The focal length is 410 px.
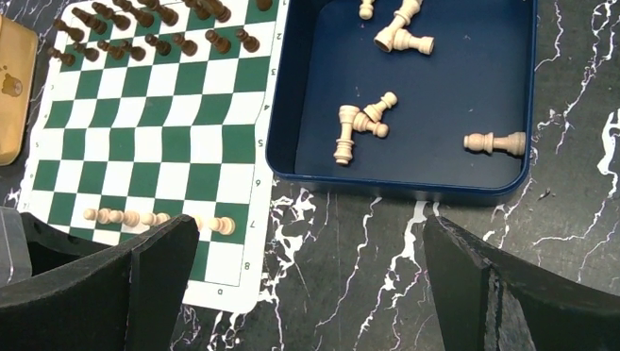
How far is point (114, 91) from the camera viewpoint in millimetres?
472

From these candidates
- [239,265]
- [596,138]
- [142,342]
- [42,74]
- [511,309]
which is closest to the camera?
[511,309]

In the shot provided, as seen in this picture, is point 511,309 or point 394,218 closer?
point 511,309

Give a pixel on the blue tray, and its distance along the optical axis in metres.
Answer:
(466, 77), 0.322 metres

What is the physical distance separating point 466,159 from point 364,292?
0.427 ft

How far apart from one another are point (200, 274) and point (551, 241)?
293 millimetres

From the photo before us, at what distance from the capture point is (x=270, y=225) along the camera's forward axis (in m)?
0.365

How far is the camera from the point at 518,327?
7.6cm

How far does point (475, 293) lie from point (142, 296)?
85mm

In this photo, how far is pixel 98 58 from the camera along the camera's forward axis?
494mm

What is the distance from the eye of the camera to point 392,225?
32.4cm

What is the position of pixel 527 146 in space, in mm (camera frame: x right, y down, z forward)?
(134, -18, 243)

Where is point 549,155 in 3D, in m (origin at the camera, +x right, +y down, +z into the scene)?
(0.175, -0.015, 0.289)

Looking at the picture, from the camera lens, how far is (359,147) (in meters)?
0.345

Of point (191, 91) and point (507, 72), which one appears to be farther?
point (191, 91)

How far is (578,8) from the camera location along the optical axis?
0.988 feet

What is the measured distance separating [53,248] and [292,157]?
0.185 m

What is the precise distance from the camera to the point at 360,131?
0.346 meters

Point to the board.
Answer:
(164, 134)
